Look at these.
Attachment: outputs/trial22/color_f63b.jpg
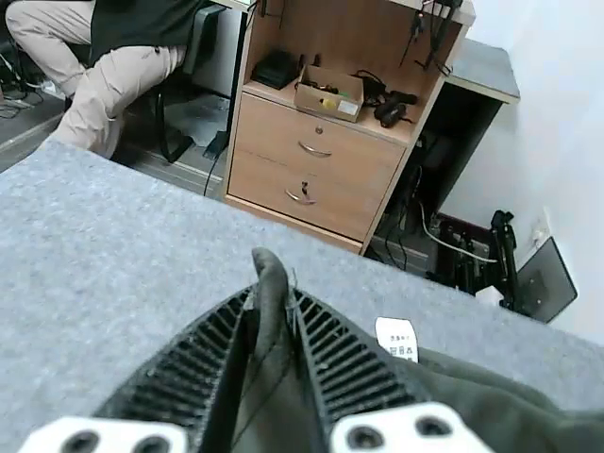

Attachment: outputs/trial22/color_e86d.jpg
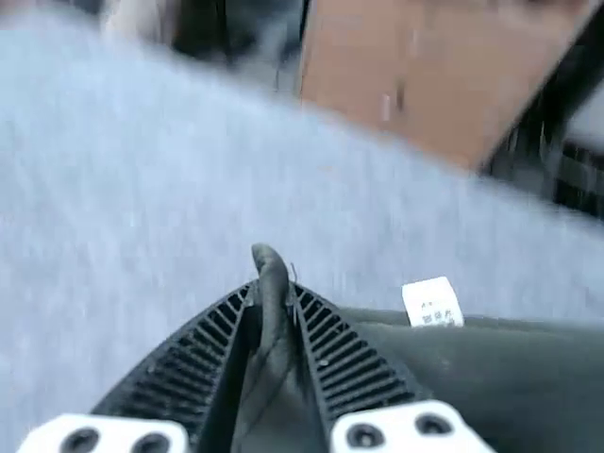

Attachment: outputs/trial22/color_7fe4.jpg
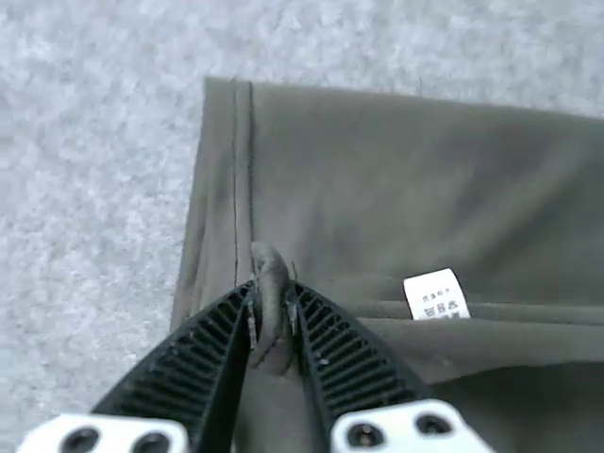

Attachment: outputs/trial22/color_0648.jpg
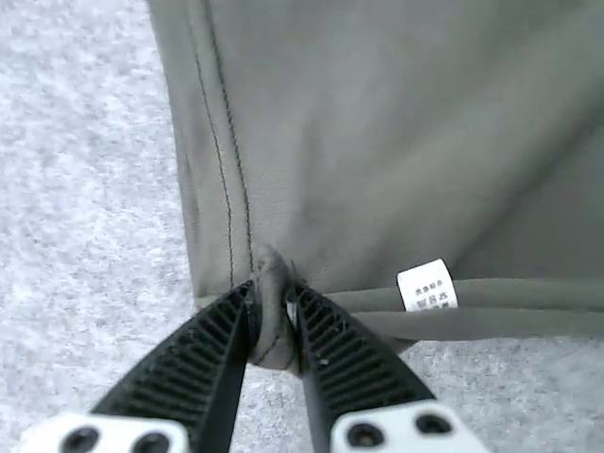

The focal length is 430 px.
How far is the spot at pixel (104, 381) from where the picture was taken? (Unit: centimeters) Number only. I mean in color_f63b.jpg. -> 44.0
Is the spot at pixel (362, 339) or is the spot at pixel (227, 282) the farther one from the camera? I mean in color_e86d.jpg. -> spot at pixel (227, 282)
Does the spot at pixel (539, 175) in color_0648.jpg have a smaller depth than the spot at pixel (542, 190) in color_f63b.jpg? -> Yes.
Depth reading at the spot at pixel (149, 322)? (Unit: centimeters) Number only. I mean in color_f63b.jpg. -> 50.1
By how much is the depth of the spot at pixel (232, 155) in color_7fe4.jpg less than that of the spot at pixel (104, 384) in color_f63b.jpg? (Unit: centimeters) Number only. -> 27.3
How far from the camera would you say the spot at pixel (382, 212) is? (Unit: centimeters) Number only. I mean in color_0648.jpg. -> 15.0
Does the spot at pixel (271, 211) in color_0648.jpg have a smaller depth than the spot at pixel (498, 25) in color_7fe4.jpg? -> Yes.
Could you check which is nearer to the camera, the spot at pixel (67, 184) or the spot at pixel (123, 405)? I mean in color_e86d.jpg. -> spot at pixel (123, 405)
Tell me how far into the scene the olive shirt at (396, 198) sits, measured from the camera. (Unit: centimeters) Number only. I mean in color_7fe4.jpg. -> 16.4
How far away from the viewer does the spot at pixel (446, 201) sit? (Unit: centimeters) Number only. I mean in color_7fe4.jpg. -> 16.4
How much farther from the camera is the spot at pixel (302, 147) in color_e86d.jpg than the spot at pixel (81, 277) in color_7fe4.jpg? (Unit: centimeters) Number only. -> 13.8
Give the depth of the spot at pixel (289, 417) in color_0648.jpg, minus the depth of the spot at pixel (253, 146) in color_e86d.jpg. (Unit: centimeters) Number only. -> -13.3
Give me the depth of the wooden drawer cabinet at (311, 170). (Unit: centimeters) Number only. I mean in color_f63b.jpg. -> 136.3
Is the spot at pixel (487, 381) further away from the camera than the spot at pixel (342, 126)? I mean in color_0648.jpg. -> Yes.
